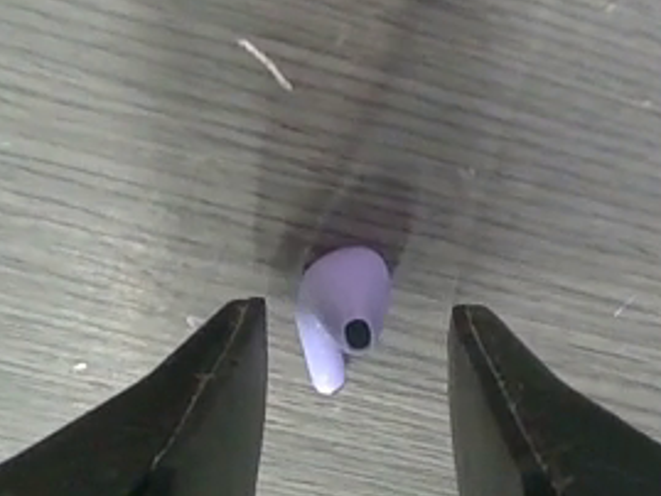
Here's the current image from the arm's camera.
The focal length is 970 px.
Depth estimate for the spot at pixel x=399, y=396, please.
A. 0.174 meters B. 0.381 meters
A. 0.174 meters
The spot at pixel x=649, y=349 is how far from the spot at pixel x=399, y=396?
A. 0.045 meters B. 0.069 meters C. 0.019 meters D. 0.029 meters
A. 0.045 meters
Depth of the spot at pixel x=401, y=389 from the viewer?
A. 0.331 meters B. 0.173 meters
B. 0.173 meters
